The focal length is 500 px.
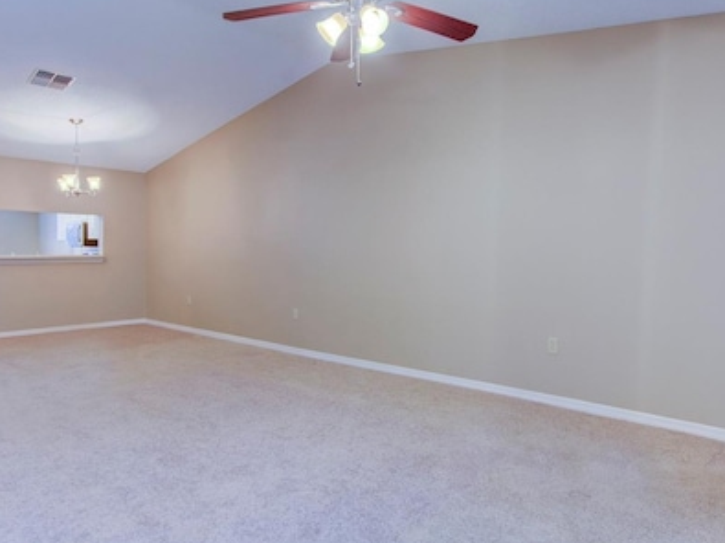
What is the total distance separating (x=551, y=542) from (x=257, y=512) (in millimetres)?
1366

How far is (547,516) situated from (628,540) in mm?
344

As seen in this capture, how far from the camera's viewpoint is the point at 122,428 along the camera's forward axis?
3.58 meters

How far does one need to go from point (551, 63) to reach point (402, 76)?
139cm

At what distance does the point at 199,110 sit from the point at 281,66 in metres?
1.33

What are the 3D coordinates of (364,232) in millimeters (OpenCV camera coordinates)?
(8, -427, 5189)

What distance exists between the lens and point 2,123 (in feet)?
17.7

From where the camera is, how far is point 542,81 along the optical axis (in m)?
4.06

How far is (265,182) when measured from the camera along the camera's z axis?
19.7 feet

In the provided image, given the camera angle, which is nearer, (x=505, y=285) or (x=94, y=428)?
(x=94, y=428)

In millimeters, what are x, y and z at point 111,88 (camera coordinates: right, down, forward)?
(-2582, -1881, 4935)

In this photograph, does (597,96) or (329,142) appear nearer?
(597,96)

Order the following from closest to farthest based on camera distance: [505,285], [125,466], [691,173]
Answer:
1. [125,466]
2. [691,173]
3. [505,285]

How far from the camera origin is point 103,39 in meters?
4.04

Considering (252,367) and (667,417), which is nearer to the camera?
(667,417)

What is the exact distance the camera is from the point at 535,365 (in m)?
4.30

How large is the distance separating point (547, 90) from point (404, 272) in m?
2.05

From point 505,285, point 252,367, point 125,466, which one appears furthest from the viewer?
point 252,367

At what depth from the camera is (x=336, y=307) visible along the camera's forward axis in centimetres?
547

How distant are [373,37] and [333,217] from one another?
317cm

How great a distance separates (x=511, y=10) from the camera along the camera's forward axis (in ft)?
11.6

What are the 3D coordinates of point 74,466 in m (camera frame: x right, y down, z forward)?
(-1.68, 1.12, 3.00)

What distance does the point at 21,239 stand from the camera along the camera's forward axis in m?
7.18
